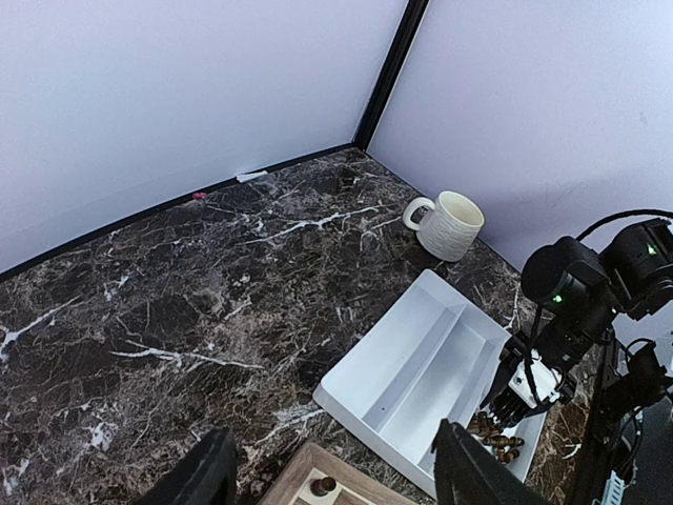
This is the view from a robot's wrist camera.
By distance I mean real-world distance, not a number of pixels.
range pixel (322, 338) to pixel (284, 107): 16 inches
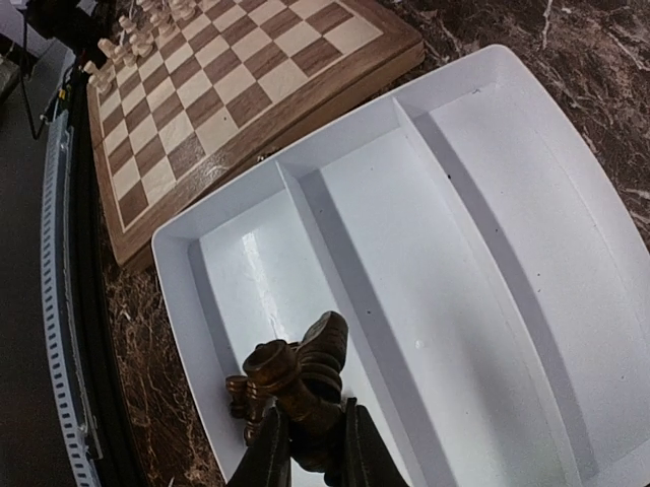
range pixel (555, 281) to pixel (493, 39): 7 inches
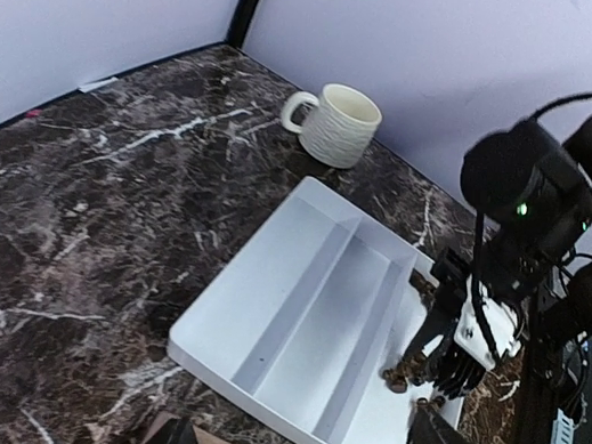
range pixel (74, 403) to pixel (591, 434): 26 inches
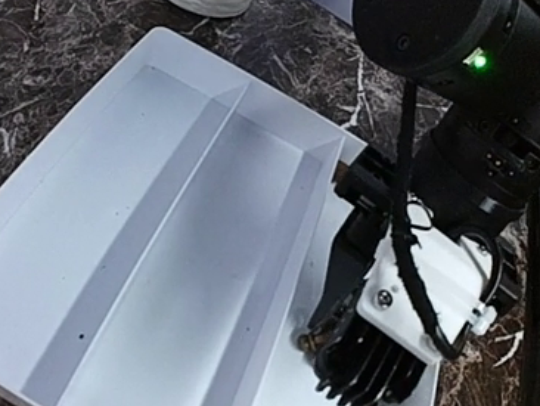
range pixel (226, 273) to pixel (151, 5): 10 inches
